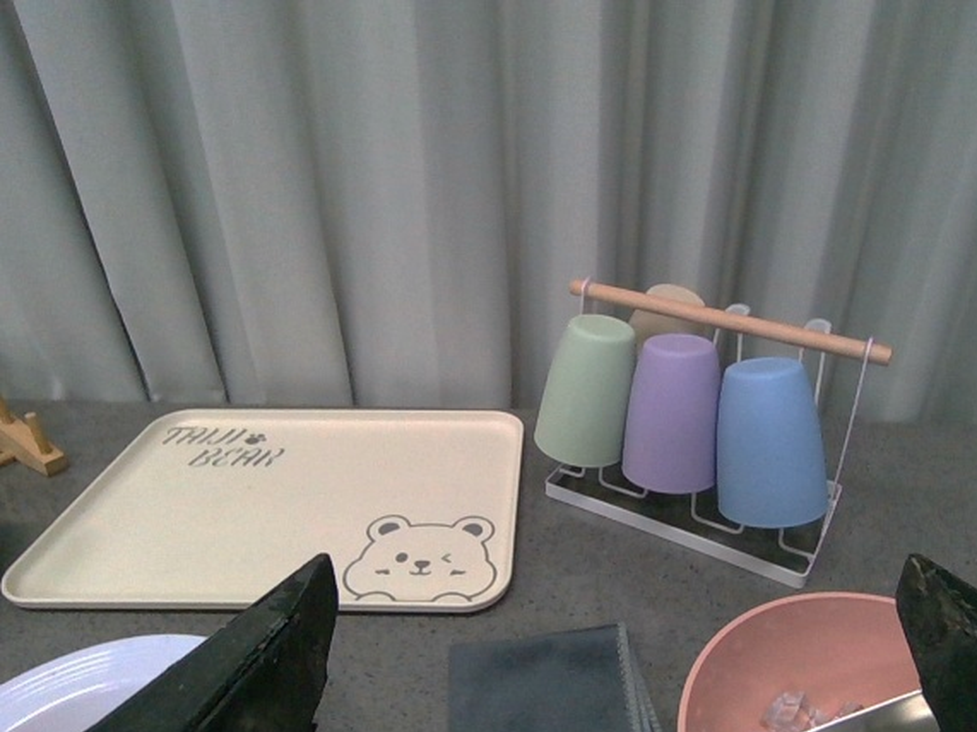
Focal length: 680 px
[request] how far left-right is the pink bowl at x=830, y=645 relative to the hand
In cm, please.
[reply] Right by 14.9 centimetres.
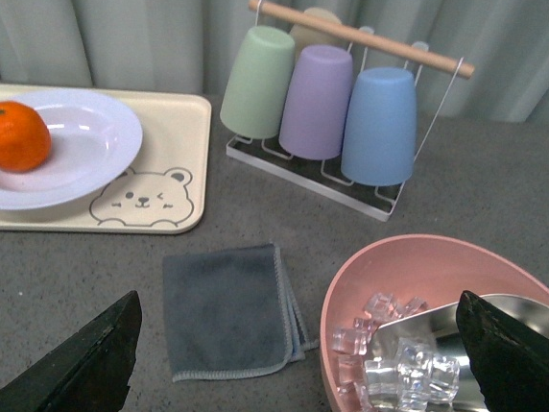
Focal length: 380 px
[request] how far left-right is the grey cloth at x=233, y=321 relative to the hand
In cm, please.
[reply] Left by 3.3 centimetres.
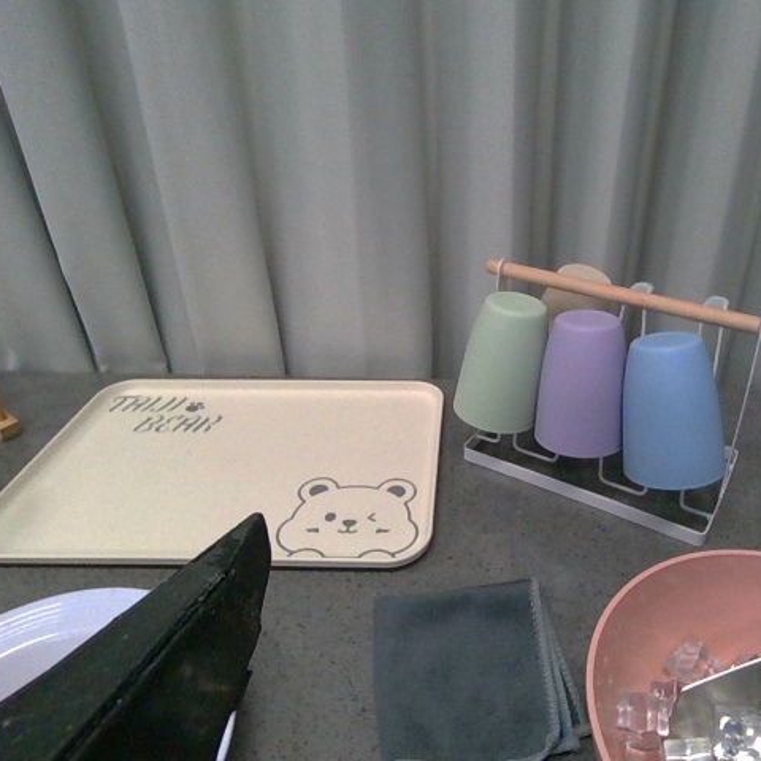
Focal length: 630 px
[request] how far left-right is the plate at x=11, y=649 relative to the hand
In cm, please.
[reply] Left by 29.7 centimetres.
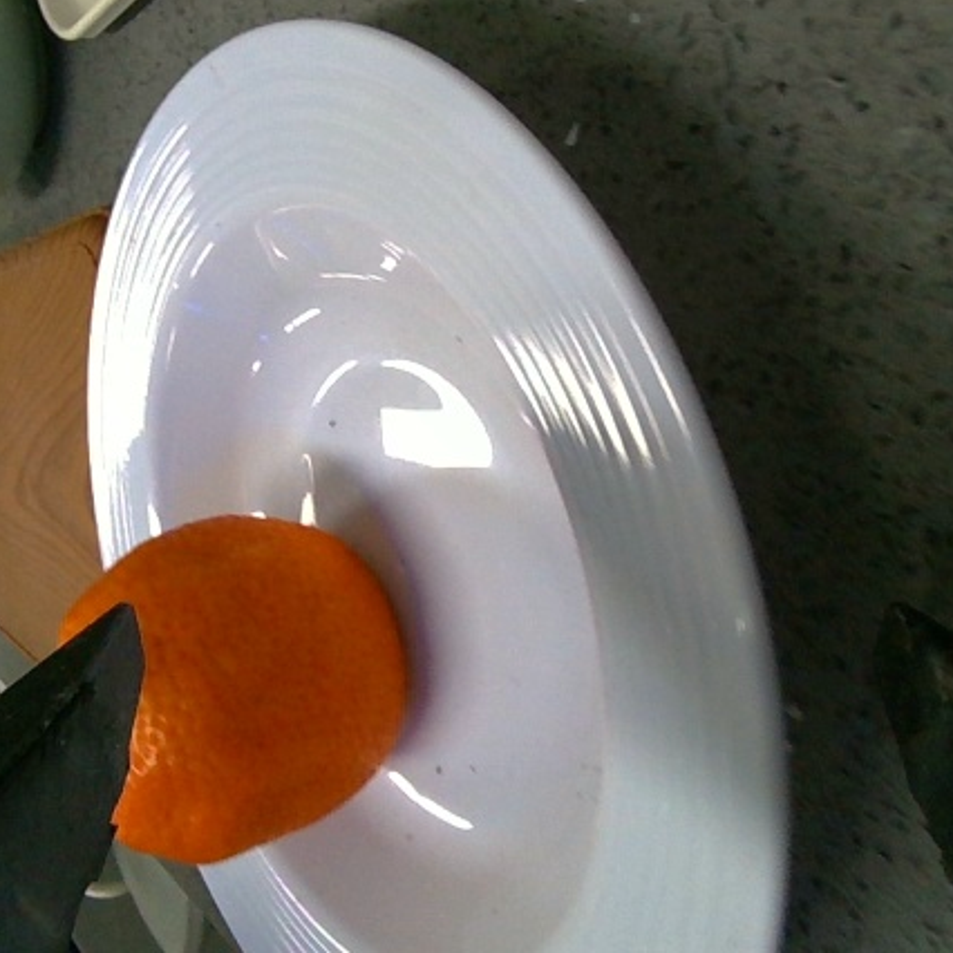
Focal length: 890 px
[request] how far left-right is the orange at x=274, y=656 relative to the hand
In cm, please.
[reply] Left by 3.6 centimetres.
